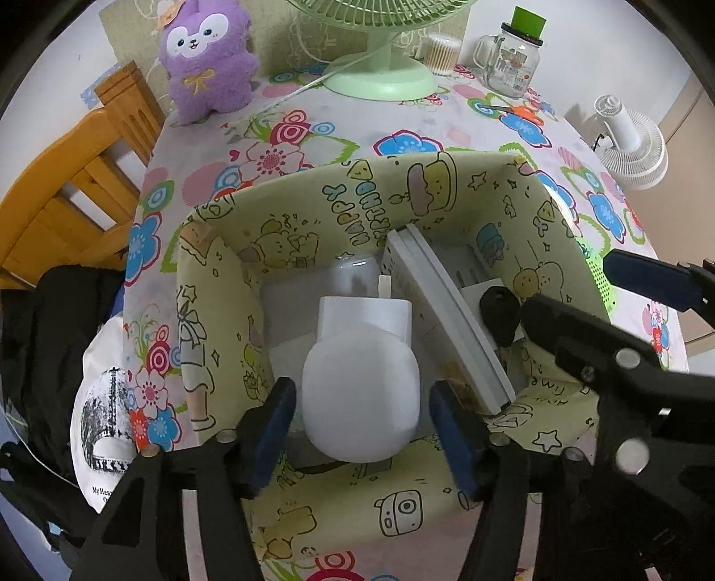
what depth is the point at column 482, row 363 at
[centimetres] 13.5 centimetres.
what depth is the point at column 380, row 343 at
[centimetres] 10.3 centimetres.
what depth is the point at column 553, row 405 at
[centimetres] 11.3 centimetres.
